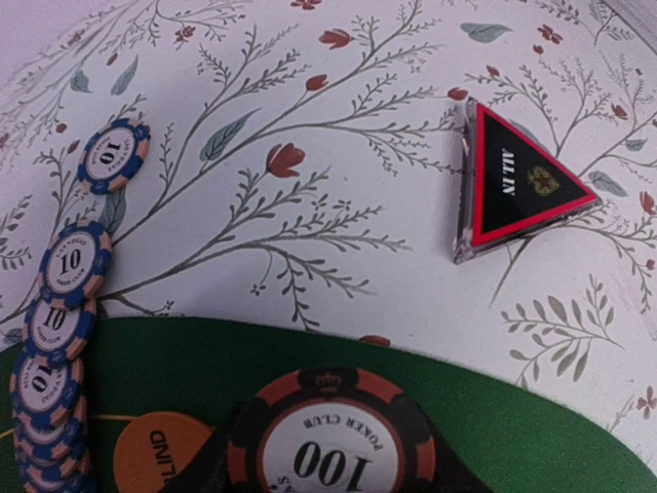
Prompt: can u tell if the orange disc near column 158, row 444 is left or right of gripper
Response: Left.

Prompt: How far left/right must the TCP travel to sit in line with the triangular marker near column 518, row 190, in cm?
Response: 6.7 cm right.

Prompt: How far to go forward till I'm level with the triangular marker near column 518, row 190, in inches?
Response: 1.7 in.

